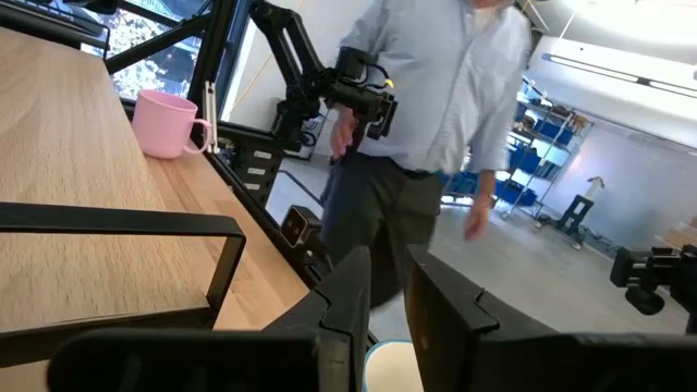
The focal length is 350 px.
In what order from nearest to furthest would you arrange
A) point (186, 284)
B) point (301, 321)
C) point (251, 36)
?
point (301, 321) → point (186, 284) → point (251, 36)

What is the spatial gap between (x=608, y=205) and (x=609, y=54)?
1814 mm

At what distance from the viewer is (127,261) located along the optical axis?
0.446ft

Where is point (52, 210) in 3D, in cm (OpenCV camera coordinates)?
(-8.0, 0.3, 9.3)

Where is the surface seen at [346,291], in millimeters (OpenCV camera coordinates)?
(-1, 19, 72)

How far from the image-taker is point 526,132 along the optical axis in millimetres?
4530

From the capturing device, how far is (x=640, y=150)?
13.510ft

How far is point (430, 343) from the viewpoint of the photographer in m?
0.081

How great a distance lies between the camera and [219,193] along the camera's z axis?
55.8cm

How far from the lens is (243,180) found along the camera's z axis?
865 millimetres

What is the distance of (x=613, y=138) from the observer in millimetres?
4309

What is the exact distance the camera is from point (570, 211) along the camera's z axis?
457.6 cm

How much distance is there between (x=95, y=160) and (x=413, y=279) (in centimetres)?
18.5

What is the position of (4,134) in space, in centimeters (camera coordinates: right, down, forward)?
(-17.2, -3.3, 17.3)

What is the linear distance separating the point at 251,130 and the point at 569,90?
4878mm

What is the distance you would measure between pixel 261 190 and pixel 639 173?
15.903 feet

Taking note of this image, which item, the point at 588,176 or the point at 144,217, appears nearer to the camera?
the point at 144,217

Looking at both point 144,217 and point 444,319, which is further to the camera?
point 144,217

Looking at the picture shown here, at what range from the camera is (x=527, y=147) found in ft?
14.952

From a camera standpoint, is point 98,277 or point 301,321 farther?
point 98,277

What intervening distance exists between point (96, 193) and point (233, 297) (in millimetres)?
219

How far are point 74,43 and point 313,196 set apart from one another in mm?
2372

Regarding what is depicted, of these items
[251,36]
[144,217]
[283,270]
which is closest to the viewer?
[144,217]
